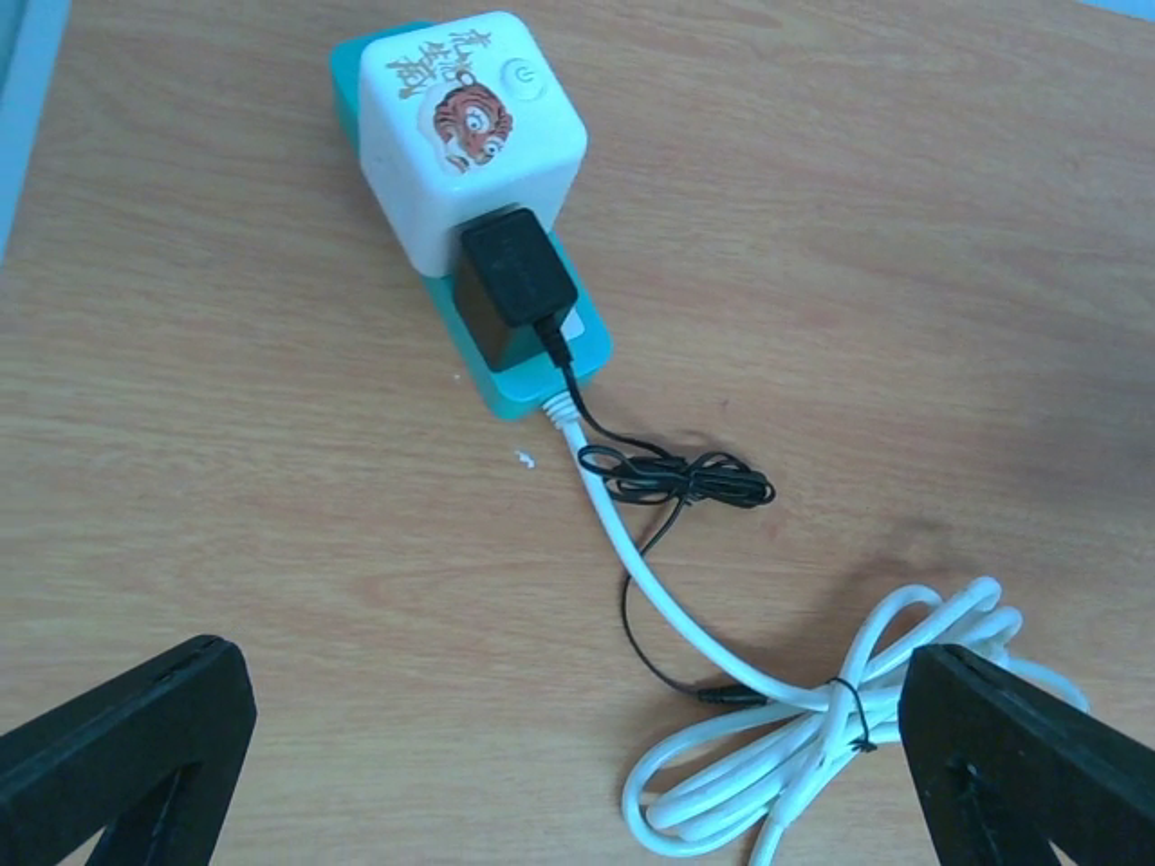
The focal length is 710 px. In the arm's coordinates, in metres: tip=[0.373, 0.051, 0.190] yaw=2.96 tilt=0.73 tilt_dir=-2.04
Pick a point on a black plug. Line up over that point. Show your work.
Black plug: at (515, 293)
Where the gripper would land: (461, 627)
Offset right in the image: about 0.004 m
Offset up in the image: about 0.100 m
Image right, in the arm's axes = (cos(yaw), sin(yaw)) = (cos(2.96), sin(2.96)) = (-0.984, 0.181)
Image up, in the arm's axes = (-sin(yaw), cos(yaw)) = (-0.181, -0.984)
Move = offset right * image right + offset up * image up = 0.004 * (-0.984, 0.181) + 0.100 * (-0.181, -0.984) = (-0.022, -0.098) m
Target = tip + move = (0.373, 0.051) + (-0.022, -0.098) = (0.351, -0.047) m
Distance to move = sqrt((-0.022)^2 + (-0.098)^2) = 0.100 m
Lined up to begin with (within 0.02 m)? 0.100 >= 0.02, so no
